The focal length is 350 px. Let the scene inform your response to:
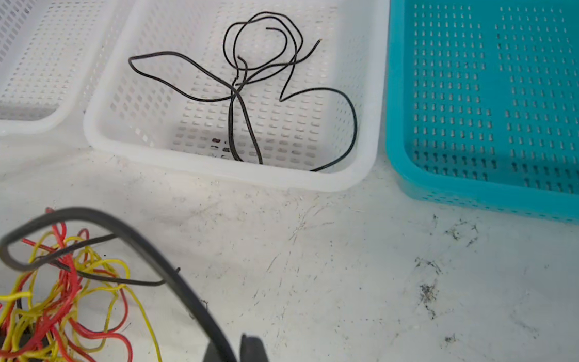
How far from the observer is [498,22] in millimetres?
469

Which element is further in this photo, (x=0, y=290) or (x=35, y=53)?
(x=35, y=53)

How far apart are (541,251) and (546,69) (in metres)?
0.203

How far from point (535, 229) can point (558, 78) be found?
0.572ft

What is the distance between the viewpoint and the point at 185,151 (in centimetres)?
39.8

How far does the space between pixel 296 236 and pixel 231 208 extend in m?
0.074

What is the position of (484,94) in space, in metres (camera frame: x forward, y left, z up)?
(0.427, -0.212, 0.093)

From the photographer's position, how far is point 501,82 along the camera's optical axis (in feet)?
1.418

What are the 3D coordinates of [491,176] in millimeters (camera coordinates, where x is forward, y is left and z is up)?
(388, -196, 6)

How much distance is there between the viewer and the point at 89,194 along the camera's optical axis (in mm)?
383

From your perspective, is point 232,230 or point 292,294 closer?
point 292,294

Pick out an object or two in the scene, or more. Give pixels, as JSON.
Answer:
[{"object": "black cable", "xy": [150, 255]}]

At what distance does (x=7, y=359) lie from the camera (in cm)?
21.2

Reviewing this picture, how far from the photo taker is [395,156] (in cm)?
28.2

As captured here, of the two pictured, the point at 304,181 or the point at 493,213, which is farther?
the point at 493,213

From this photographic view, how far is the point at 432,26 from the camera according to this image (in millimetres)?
470

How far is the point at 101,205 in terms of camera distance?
14.86 inches

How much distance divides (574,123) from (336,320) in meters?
0.314
